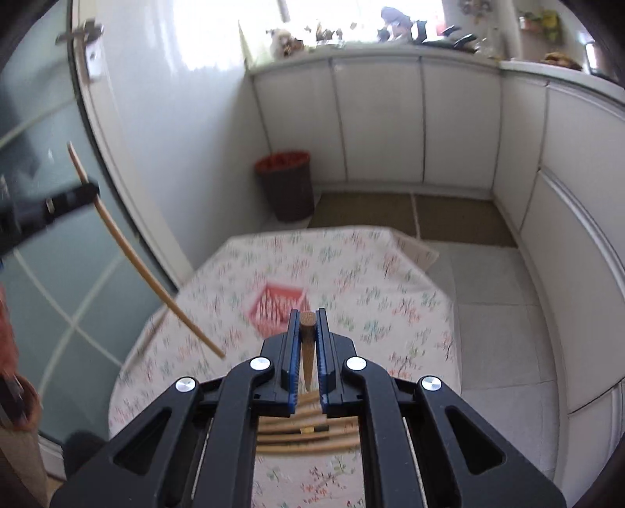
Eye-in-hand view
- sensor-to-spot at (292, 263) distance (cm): 56.5
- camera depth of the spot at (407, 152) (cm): 102.4
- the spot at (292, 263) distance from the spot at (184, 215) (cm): 43.6
